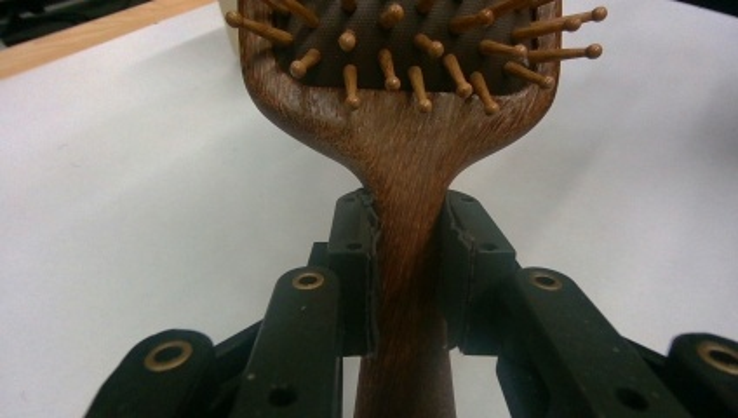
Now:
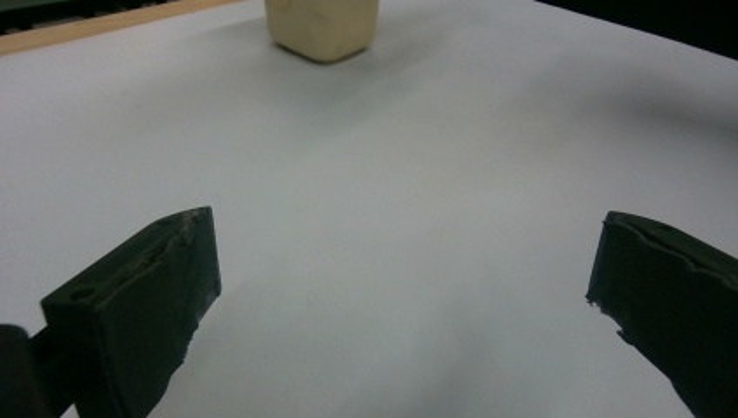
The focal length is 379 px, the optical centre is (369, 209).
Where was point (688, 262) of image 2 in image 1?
on the gripper
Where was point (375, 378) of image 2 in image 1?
out of view
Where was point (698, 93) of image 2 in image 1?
out of view
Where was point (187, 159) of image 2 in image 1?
[116, 238]
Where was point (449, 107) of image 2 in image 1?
hidden
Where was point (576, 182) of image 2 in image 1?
[585, 251]
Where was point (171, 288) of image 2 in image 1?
on the gripper
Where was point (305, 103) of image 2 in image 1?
[264, 147]
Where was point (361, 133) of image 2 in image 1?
[324, 188]
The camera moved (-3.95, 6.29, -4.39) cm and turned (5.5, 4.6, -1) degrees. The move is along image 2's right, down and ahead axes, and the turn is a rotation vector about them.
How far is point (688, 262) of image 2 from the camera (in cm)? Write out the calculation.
Same point in image 1: it moves with the camera, so can't triangulate
Depth ≈ 6.6 cm
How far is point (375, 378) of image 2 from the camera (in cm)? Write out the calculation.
Same point in image 1: out of view, so can't triangulate
Depth ≈ 15.0 cm
